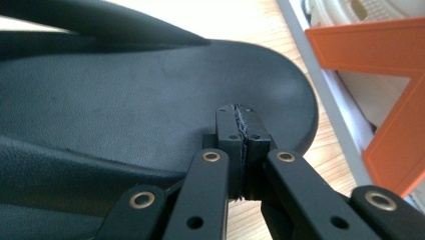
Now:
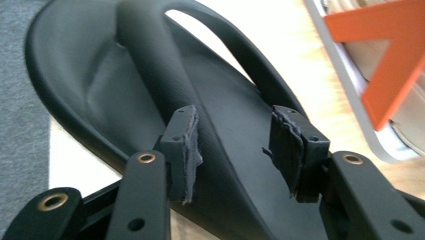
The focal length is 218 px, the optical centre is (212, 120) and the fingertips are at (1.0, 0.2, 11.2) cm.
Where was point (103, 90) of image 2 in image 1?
out of view
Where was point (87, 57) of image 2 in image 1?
out of view
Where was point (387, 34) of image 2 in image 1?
[404, 71]
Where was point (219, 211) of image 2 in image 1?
out of view
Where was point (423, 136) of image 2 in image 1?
out of view
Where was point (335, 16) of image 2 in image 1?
[322, 31]
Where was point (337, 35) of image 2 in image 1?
[326, 59]
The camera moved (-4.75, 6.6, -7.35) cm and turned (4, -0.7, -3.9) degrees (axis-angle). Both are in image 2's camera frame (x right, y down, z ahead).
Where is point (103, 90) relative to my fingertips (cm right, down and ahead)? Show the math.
Same point in image 1: out of view, so can't triangulate
Depth: about 15.4 cm
Right of the camera = (x - centre x) * depth / focal length = (103 - 212) * 15.4 / 218 = -7.7 cm
Down from the camera = (y - centre y) * depth / focal length = (90 - 120) * 15.4 / 218 = -2.1 cm
From the fingertips = (right, down, depth) - fingertips = (-7.7, -2.1, 15.4) - (1.0, 0.2, 11.2) = (-8.7, -2.3, 4.2) cm
Is that point where the fingertips would close? no
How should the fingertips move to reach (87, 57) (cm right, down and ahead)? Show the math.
Same point in image 1: out of view, so can't triangulate
Depth: about 15.6 cm
Right of the camera = (x - centre x) * depth / focal length = (87 - 212) * 15.6 / 218 = -8.9 cm
Down from the camera = (y - centre y) * depth / focal length = (57 - 120) * 15.6 / 218 = -4.5 cm
From the fingertips = (right, down, depth) - fingertips = (-8.9, -4.5, 15.6) - (1.0, 0.2, 11.2) = (-9.9, -4.7, 4.4) cm
Is that point where the fingertips would close? no
